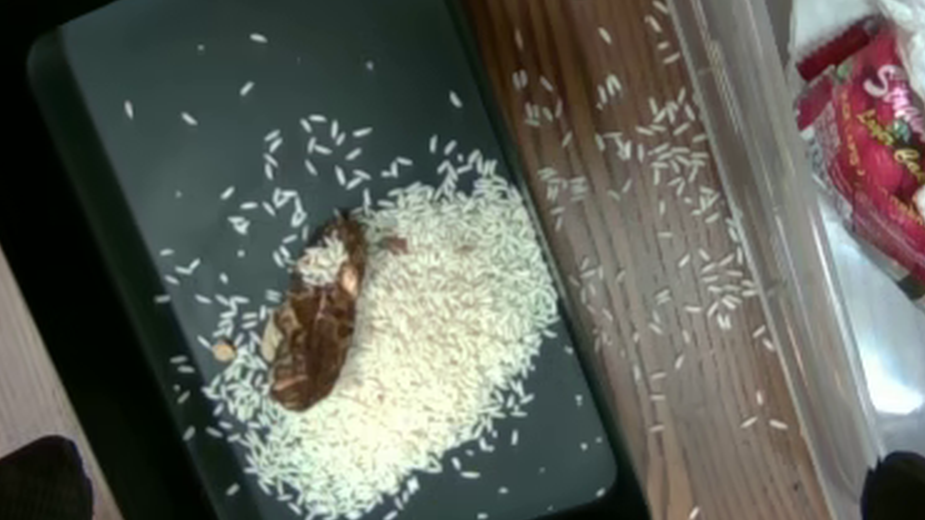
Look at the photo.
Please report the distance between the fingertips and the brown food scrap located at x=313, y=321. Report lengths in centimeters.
20.8 centimeters.
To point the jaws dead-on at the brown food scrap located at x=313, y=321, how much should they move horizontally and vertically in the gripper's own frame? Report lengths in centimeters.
Left by 6.0 centimeters, down by 9.7 centimeters.
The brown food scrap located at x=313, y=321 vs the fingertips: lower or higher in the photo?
Higher.
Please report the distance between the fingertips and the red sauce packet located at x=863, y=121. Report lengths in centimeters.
21.7 centimeters.
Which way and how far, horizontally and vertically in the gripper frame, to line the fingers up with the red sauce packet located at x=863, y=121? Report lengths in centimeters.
Right by 12.4 centimeters, down by 2.1 centimeters.
